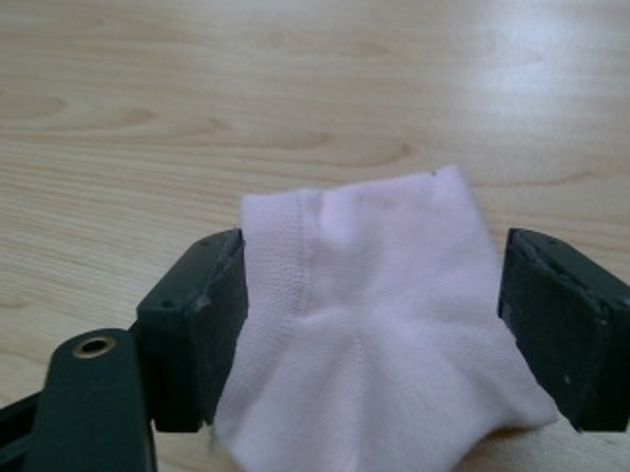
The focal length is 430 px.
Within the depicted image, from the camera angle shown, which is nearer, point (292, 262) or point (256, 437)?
point (256, 437)

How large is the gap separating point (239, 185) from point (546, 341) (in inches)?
4.91

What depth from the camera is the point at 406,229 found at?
0.433ft

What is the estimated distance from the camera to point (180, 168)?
0.180 meters

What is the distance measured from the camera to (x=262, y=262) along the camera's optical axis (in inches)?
4.73

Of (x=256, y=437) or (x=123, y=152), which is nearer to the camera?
(x=256, y=437)

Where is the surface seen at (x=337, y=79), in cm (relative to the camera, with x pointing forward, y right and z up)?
(19.3, 1.1, 7.1)

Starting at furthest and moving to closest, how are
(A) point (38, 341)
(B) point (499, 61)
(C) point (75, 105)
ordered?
(C) point (75, 105), (B) point (499, 61), (A) point (38, 341)

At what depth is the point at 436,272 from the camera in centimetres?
11.8

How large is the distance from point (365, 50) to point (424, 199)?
0.097 meters

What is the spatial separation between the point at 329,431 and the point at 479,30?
18.8cm

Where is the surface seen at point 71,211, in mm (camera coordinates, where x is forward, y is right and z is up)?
(177, -97, 10)

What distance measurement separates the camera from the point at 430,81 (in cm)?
18.4

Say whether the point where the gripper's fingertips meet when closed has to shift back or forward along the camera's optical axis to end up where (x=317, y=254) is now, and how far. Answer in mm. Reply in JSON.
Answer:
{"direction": "forward", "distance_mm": 22}

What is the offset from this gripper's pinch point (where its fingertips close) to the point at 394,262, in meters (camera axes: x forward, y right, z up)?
(0.012, 0.008, -0.001)

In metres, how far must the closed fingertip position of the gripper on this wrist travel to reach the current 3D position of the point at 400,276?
0.013

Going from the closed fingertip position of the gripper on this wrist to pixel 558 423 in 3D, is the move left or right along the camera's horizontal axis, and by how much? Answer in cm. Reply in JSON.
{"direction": "right", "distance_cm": 5.0}

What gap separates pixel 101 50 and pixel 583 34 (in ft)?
0.784

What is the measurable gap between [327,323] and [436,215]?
52 mm

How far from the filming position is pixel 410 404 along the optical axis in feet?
0.307

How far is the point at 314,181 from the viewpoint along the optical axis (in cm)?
16.5

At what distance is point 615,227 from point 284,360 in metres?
0.117

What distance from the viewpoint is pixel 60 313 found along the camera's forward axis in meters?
0.154

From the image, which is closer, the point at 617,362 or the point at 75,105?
the point at 617,362

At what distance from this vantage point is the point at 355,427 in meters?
0.096

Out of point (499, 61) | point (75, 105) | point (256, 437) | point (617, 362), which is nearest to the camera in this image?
point (617, 362)

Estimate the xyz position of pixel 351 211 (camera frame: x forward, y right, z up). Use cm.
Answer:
(14.0, 1.2, 0.8)
